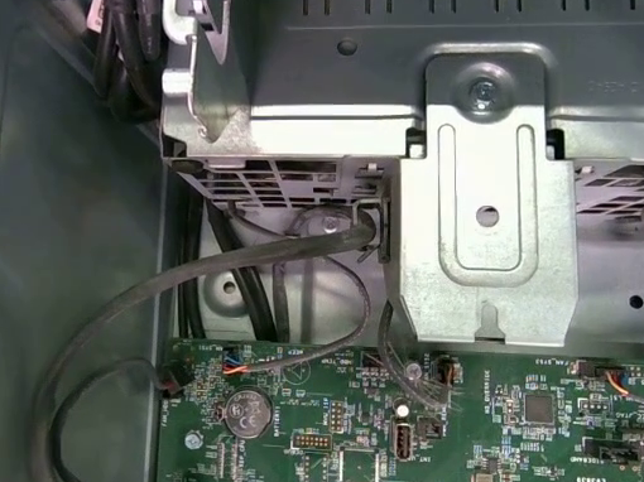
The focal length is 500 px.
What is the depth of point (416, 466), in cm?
21.8
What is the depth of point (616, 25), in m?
0.139
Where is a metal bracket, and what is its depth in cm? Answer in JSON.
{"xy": [484, 205], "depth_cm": 13.5}
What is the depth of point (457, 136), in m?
0.133
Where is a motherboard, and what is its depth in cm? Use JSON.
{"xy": [543, 447], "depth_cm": 21.8}
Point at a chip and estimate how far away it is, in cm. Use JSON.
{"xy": [538, 403], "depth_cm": 21.8}
